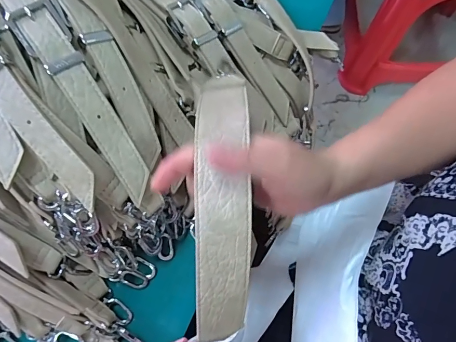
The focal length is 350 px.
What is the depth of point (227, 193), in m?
0.254
